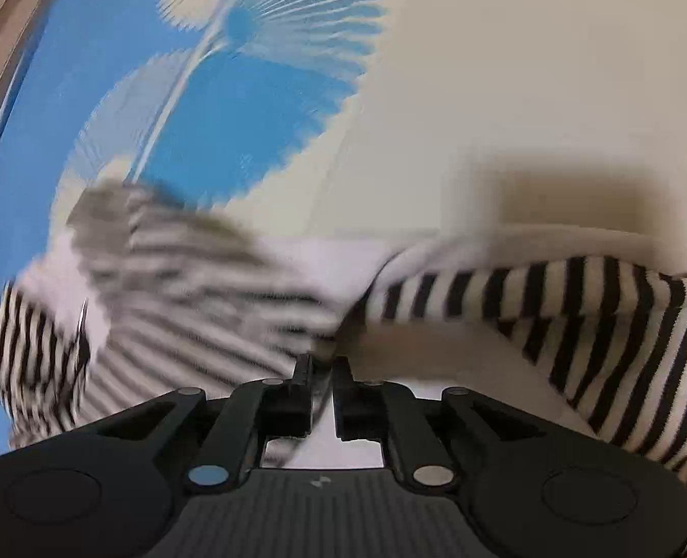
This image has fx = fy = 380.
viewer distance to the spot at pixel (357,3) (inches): 8
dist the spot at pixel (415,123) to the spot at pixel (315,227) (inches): 3
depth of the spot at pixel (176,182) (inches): 10
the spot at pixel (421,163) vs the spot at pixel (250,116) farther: spot at pixel (250,116)
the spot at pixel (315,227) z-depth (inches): 8
